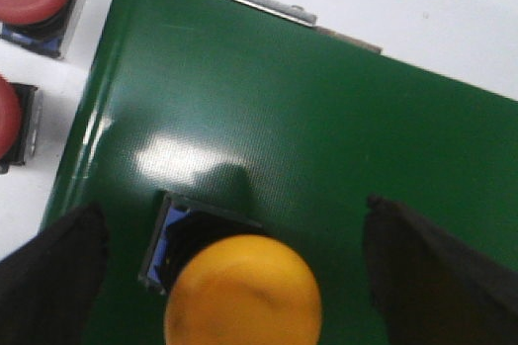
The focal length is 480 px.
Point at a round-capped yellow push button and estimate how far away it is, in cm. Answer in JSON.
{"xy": [243, 312], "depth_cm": 11.5}
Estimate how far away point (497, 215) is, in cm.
21.7
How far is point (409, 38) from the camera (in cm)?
28.5
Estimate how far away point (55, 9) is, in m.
0.174
